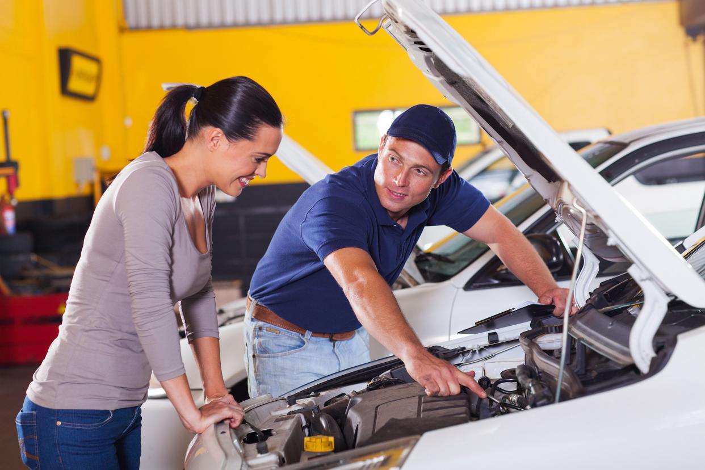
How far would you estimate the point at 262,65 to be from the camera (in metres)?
11.0

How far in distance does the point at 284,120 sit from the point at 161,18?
10.1 m

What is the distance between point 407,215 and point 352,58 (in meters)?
8.89

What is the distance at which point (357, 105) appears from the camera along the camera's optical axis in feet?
36.2

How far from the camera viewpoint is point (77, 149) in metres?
9.75

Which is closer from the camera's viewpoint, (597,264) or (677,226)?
(597,264)

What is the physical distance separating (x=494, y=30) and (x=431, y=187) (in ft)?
30.1

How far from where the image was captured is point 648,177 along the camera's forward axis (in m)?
6.22

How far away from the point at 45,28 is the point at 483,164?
603 cm

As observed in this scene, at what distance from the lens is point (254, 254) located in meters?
10.8

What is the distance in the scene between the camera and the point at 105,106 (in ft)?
35.5

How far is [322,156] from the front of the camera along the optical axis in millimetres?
11125

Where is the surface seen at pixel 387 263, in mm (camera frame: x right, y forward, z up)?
(127, 2498, -100)

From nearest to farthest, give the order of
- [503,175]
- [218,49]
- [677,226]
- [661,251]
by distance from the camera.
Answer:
[661,251]
[677,226]
[503,175]
[218,49]

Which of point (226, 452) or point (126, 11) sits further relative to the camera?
point (126, 11)

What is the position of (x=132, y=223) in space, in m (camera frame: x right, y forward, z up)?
(-0.49, 1.56, 0.02)

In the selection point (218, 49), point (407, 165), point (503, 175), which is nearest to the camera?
point (407, 165)

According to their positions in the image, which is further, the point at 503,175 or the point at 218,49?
the point at 218,49

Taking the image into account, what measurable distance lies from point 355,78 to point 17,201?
5.30m

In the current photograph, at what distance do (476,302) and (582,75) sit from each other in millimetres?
8678

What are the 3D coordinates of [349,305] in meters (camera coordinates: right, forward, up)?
(-0.01, 2.51, -0.25)

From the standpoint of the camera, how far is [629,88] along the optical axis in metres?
10.7

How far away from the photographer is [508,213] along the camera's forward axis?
3473mm
